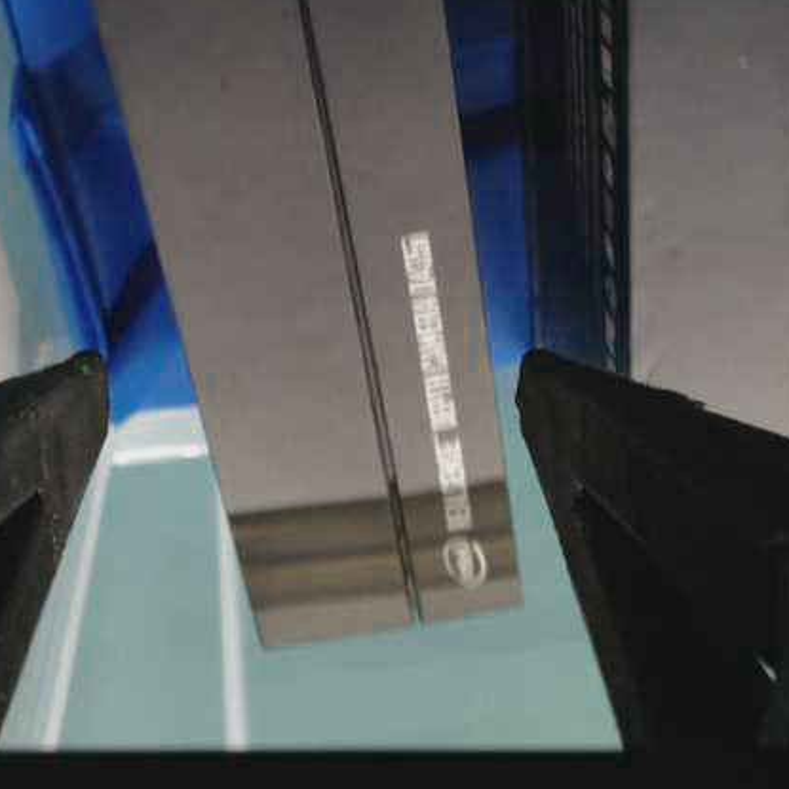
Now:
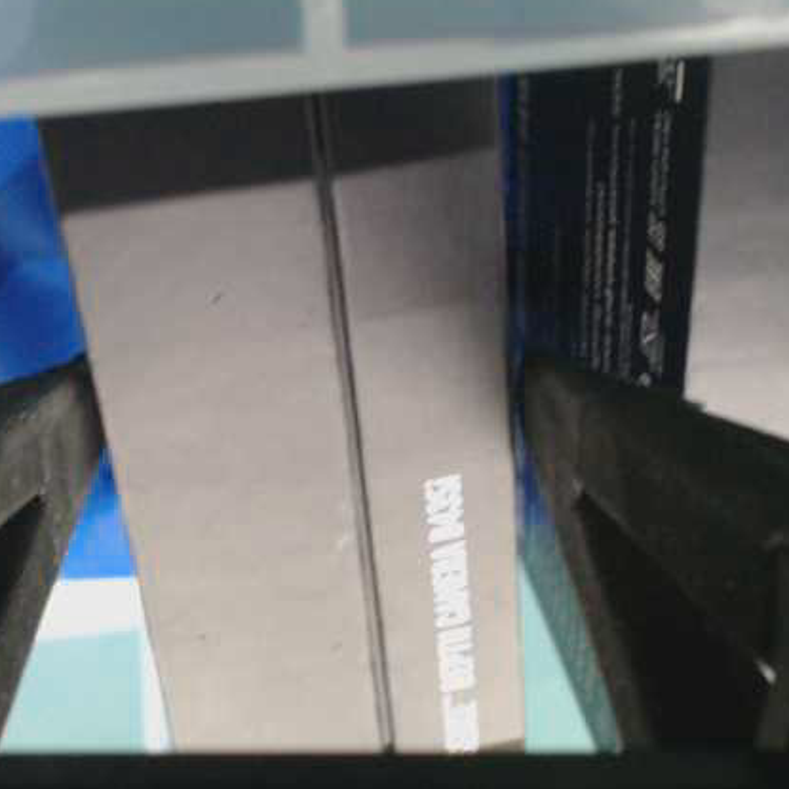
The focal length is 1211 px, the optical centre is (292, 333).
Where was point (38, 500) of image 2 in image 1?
on the gripper
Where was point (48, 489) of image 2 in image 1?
on the gripper
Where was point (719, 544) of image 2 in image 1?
on the gripper
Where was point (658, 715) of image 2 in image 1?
on the gripper
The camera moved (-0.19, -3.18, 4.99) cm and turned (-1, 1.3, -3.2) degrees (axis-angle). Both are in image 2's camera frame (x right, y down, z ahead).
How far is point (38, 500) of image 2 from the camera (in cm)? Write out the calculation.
Same point in image 1: it moves with the camera, so can't triangulate
Depth ≈ 14.5 cm
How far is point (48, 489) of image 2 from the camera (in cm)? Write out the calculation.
Same point in image 1: it moves with the camera, so can't triangulate
Depth ≈ 14.6 cm
